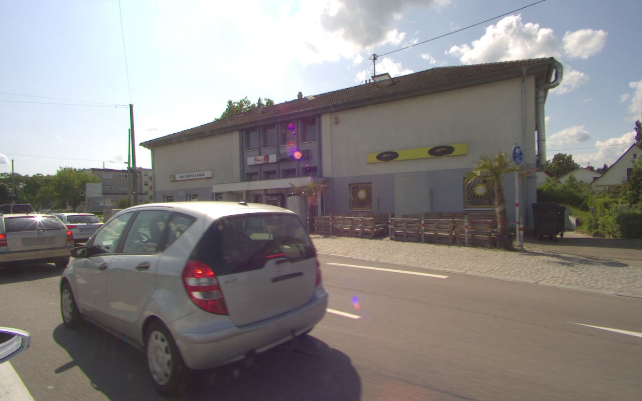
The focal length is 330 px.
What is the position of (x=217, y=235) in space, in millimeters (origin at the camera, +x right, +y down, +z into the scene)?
(-848, 225, 2671)

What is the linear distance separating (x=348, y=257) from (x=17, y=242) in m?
8.40

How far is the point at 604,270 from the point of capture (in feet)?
23.8

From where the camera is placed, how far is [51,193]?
72.4 m

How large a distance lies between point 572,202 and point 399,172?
28.7 m

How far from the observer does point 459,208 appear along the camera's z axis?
1552cm

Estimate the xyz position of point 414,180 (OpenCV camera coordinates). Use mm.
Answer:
(4761, -1260, 16765)

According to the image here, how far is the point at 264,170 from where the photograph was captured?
71.3 feet

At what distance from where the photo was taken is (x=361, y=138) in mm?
18073

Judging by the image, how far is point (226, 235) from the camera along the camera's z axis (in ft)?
8.63

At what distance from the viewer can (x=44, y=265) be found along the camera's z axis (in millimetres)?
8842

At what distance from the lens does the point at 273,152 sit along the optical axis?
21302 mm

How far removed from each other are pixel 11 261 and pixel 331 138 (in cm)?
1463

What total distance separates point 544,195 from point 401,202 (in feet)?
92.0

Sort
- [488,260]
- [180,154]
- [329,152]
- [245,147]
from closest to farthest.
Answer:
[488,260]
[329,152]
[245,147]
[180,154]

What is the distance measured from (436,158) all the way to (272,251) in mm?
13682

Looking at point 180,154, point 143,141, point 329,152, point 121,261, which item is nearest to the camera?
point 121,261

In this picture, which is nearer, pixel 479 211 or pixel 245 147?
pixel 479 211

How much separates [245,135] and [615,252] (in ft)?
65.2

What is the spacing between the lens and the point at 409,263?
901 cm

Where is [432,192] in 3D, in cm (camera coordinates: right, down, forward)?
(546, -66, 1616)

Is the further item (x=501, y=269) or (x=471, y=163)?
(x=471, y=163)
